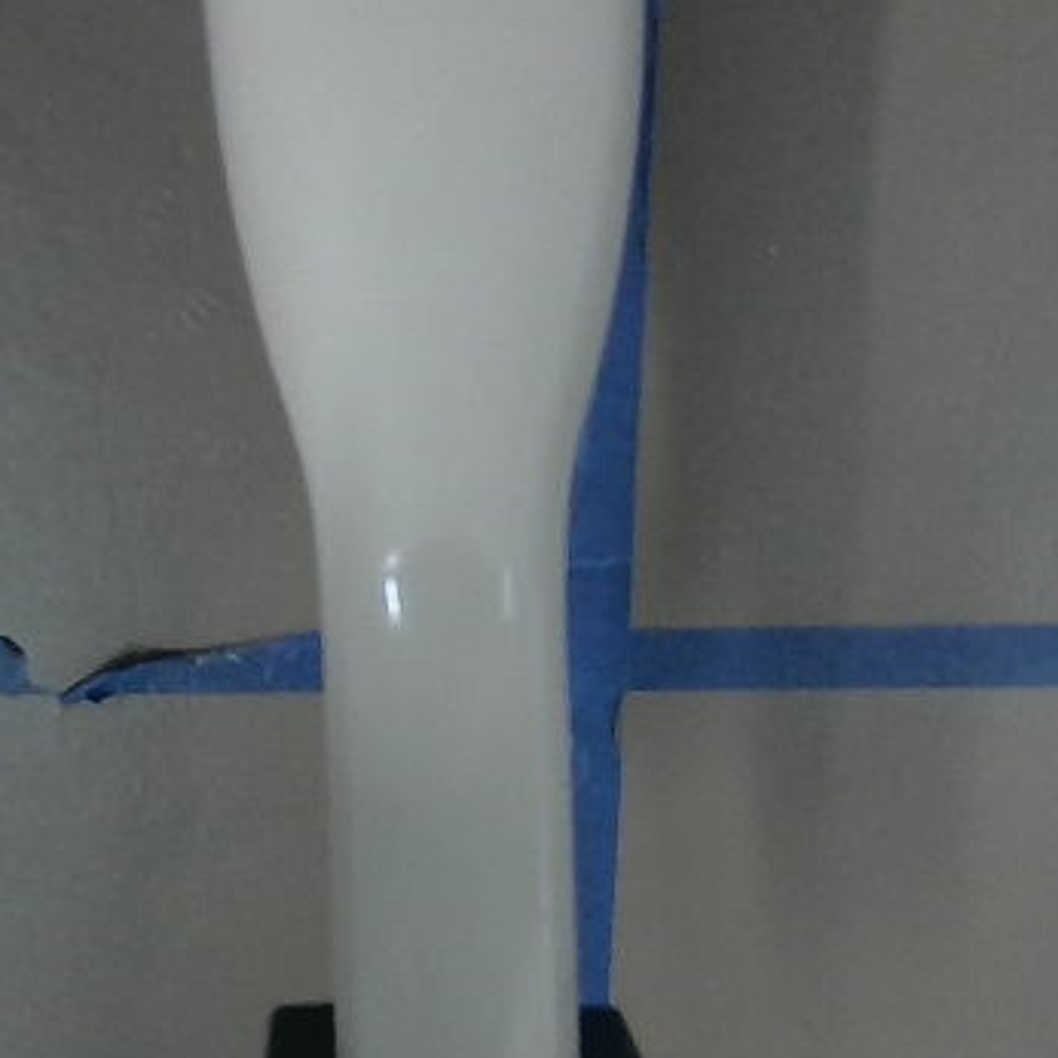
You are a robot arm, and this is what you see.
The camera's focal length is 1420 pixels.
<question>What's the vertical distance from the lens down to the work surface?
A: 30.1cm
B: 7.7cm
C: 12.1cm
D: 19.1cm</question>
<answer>D</answer>
